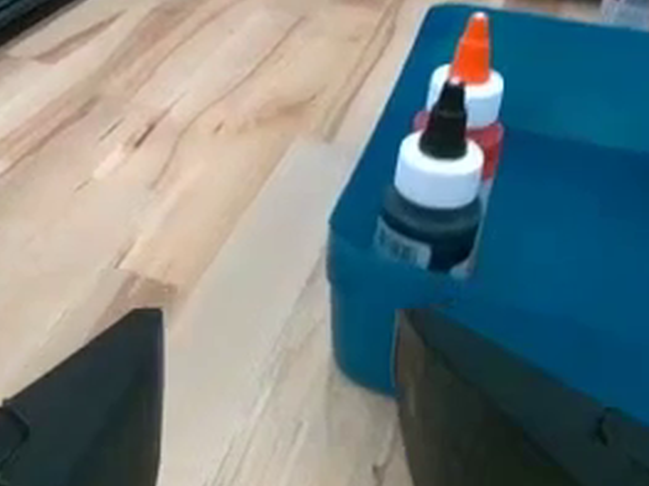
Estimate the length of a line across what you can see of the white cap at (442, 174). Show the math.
Actual size ~ 2.6 cm
Edge pixels: (399, 166), (479, 181)
Size in pixels = sqrt((479 - 399)**2 + (181 - 166)**2) = 81 px
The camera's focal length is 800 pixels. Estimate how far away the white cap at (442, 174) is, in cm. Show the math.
Distance from the camera = focal length * actual size / size in pixels = 800 * 2.6 / 81 = 25.7 cm
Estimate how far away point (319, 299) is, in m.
0.351
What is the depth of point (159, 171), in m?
0.433
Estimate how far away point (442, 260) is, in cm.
26.8
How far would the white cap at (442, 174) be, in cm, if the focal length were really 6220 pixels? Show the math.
Distance from the camera = focal length * actual size / size in pixels = 6220 * 2.6 / 81 = 199.7 cm
